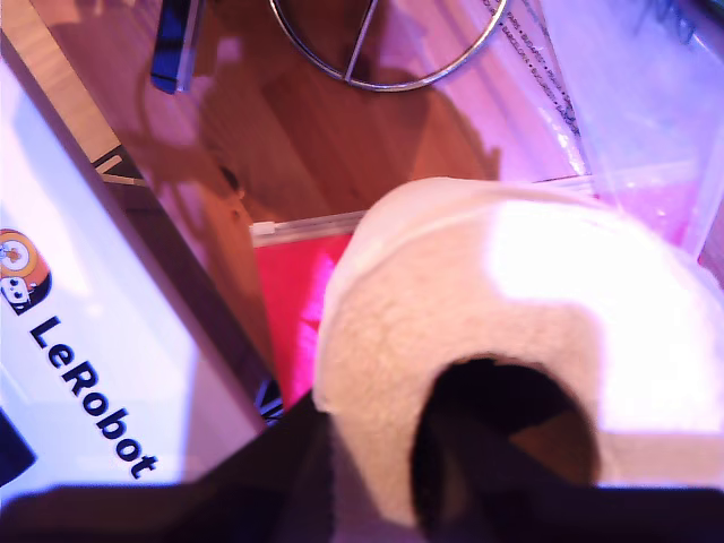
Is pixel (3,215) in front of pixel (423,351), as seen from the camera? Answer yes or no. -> No.
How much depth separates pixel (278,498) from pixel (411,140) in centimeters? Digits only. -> 22.5
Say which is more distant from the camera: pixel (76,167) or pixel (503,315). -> pixel (76,167)
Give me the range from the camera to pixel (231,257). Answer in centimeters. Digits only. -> 31.2
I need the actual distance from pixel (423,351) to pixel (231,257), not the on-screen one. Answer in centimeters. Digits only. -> 24.1
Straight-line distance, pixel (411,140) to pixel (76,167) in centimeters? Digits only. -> 19.7
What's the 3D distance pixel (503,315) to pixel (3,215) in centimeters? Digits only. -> 32.4
